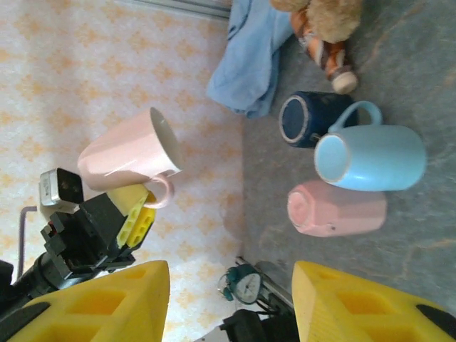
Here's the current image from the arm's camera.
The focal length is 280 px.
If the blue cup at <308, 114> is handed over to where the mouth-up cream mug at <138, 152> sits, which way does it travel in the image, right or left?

left

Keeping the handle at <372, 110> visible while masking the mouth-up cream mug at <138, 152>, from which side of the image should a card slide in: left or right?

left

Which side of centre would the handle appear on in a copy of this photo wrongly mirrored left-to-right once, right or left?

left

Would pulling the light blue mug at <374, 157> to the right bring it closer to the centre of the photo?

no

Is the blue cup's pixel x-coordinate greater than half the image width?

yes

